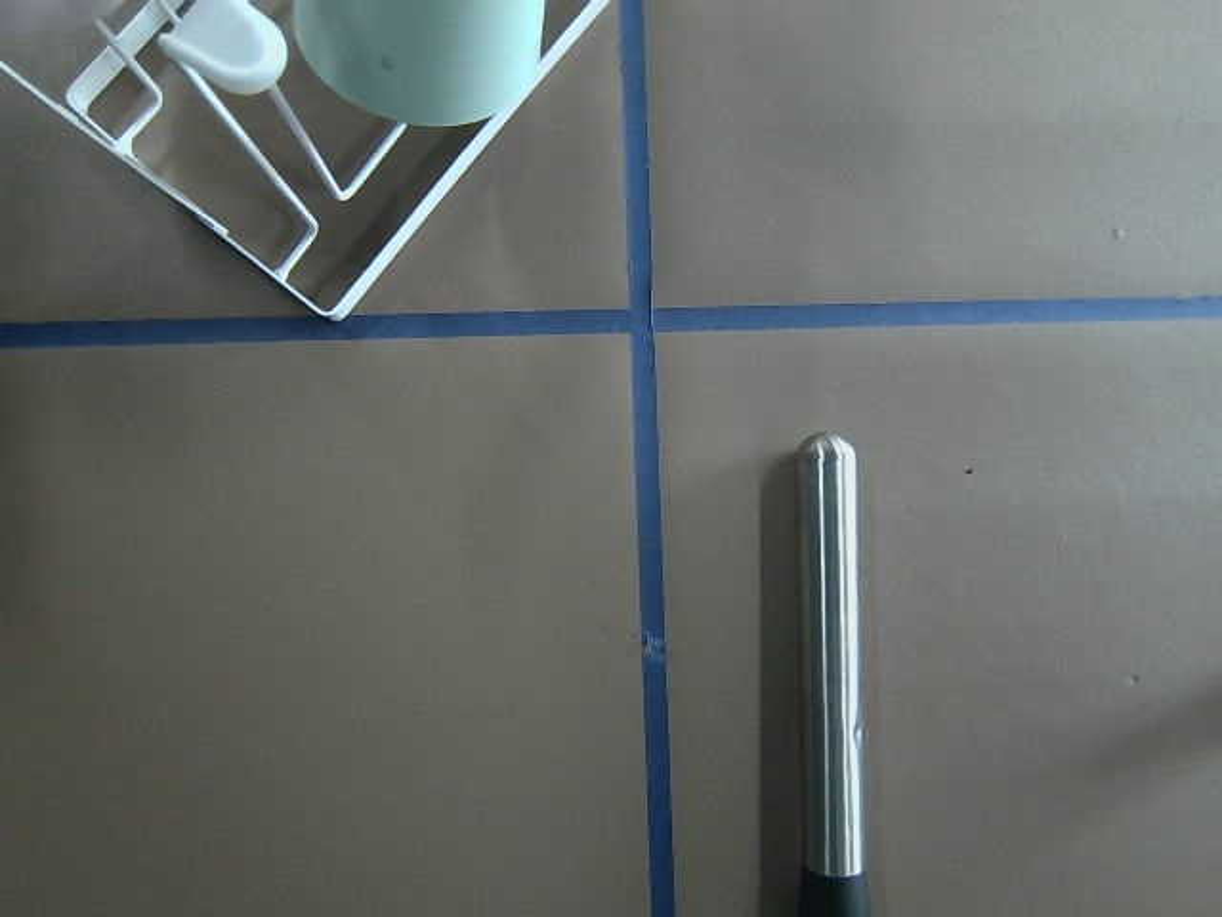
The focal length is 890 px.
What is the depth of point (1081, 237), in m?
0.376
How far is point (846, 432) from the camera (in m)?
0.369
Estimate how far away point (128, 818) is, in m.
0.346
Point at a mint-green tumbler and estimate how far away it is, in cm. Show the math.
Pixel: (417, 62)
Edge pixels: (308, 63), (537, 63)
Size in pixels = 537 - 308 = 229 px
Actual size ≈ 6.7 cm
Depth = focal length * actual size / size in pixels = 890 * 6.7 / 229 = 26.0 cm
